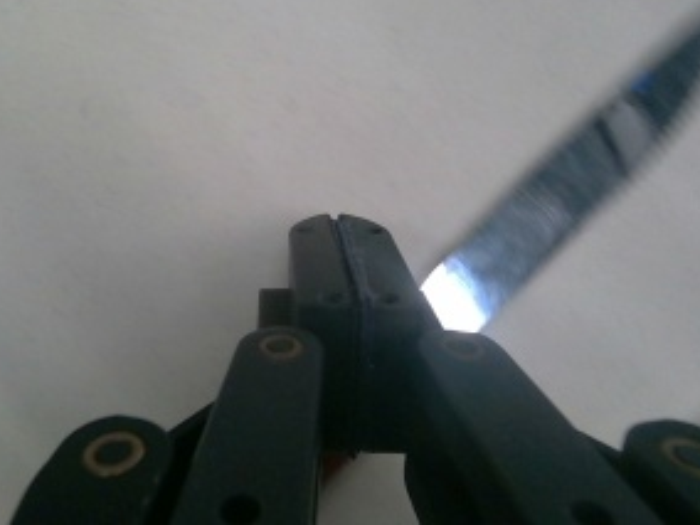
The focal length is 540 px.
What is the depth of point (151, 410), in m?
0.11
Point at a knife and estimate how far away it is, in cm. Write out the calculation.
Location: (513, 242)
Endpoints: (562, 142), (613, 192)
Apparent span = √((613 − 562)² + (192 − 142)²) = 71 px
True span ≈ 1.5 cm
Distance = focal length × true span ÷ apparent span = 540 × 1.5 ÷ 71 = 11.4 cm
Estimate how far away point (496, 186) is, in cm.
11.4
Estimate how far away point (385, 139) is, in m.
0.12
